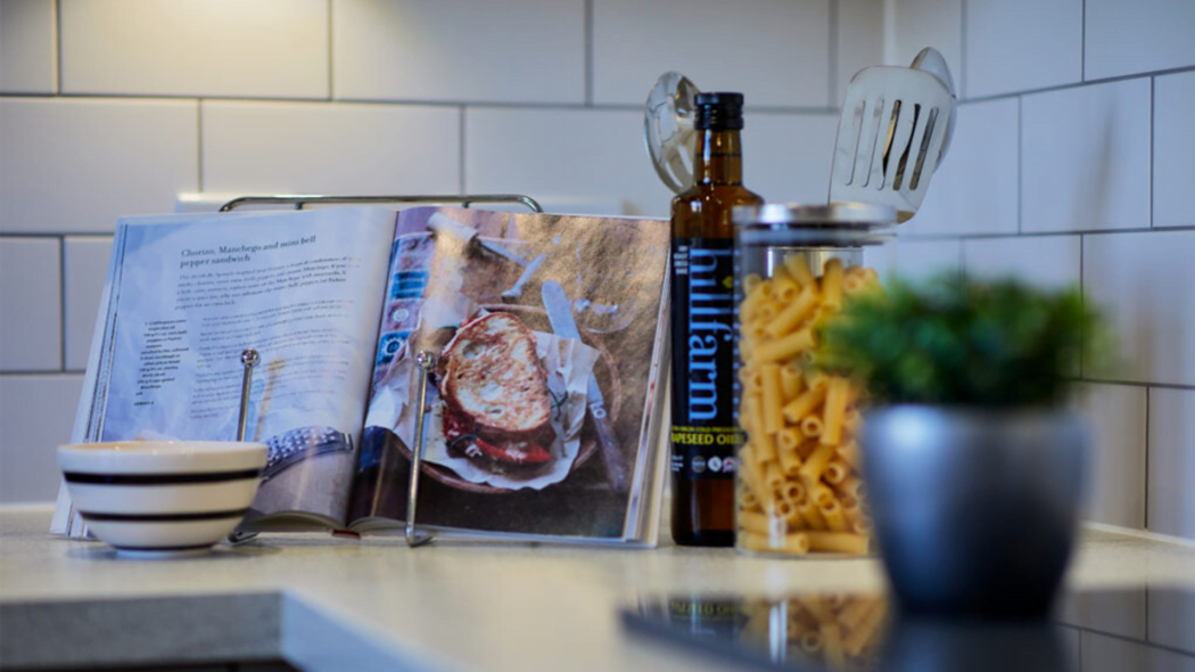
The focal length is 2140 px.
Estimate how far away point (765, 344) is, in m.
1.314
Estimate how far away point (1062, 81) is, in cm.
150.8
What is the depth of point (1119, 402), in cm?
146.7
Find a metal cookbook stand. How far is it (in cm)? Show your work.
Pixel: (421, 357)
Edge pixels: (380, 196), (409, 546)
Size in pixels = sqrt((409 - 380)**2 + (546 - 196)**2) = 351 px
True size ~ 22.7 cm
Depth = focal length * true size / size in pixels = 2140 * 22.7 / 351 = 138.4 cm
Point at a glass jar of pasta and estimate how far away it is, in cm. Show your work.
Pixel: (784, 380)
Edge pixels: (796, 552), (801, 206)
Size in pixels = sqrt((801 - 796)**2 + (552 - 206)**2) = 346 px
True size ~ 21.3 cm
Depth = focal length * true size / size in pixels = 2140 * 21.3 / 346 = 131.7 cm
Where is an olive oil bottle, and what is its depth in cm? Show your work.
Pixel: (708, 329)
Edge pixels: (700, 545), (715, 96)
Size in pixels = sqrt((715 - 700)**2 + (545 - 96)**2) = 449 px
True size ~ 29.1 cm
Depth = focal length * true size / size in pixels = 2140 * 29.1 / 449 = 138.7 cm
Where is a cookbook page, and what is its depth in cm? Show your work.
Pixel: (517, 374)
Edge pixels: (471, 531), (562, 215)
Size in pixels = sqrt((562 - 471)**2 + (531 - 215)**2) = 329 px
True size ~ 21.6 cm
Depth = focal length * true size / size in pixels = 2140 * 21.6 / 329 = 140.5 cm
